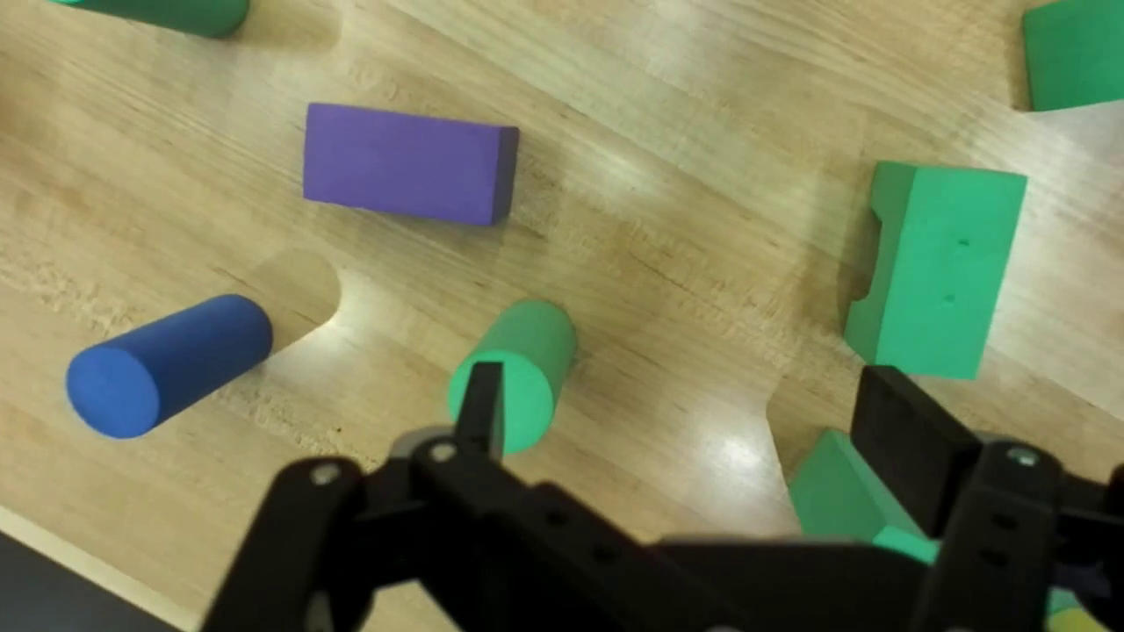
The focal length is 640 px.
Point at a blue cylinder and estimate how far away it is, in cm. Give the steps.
Pixel: (175, 359)
Edge pixels: (153, 321), (188, 406)
Size in pixels = sqrt((188 - 153)^2 + (406 - 321)^2) = 92 px
True size ≈ 3.8 cm
Distance from the camera = focal length * true size / size in pixels = 640 * 3.8 / 92 = 26.4 cm
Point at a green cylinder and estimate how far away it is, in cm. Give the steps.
Pixel: (531, 377)
Edge pixels: (477, 344), (557, 397)
Size in pixels = sqrt((557 - 477)^2 + (397 - 344)^2) = 96 px
True size ≈ 3.6 cm
Distance from the camera = focal length * true size / size in pixels = 640 * 3.6 / 96 = 24.0 cm
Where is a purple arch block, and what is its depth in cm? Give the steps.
Pixel: (399, 161)
Edge pixels: (402, 214), (414, 115)
Size in pixels = sqrt((414 - 402)^2 + (214 - 115)^2) = 100 px
True size ≈ 3.7 cm
Distance from the camera = focal length * true size / size in pixels = 640 * 3.7 / 100 = 23.7 cm
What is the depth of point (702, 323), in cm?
28.4
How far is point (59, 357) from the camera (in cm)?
33.6
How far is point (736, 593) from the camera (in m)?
0.084
